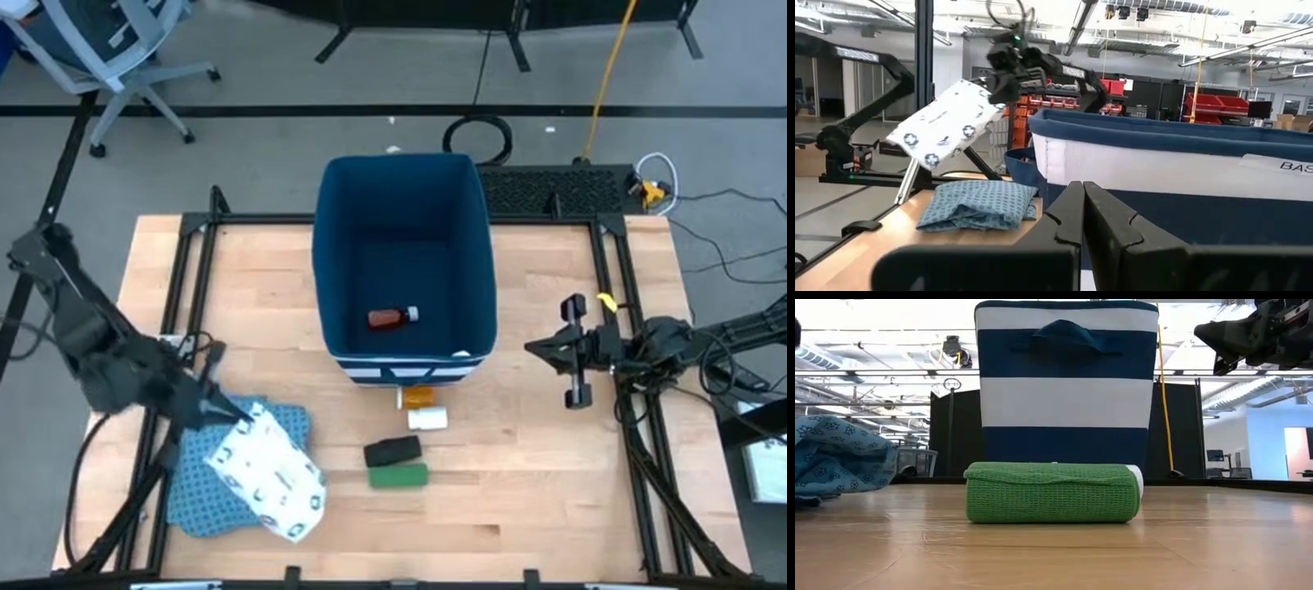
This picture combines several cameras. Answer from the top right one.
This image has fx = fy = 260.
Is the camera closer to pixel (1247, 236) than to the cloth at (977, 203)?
yes
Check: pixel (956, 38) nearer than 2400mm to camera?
no
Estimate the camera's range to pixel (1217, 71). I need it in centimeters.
469.2cm
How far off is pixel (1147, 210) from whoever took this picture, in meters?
0.174m
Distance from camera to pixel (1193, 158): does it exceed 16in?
no
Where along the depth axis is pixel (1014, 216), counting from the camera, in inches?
20.1in
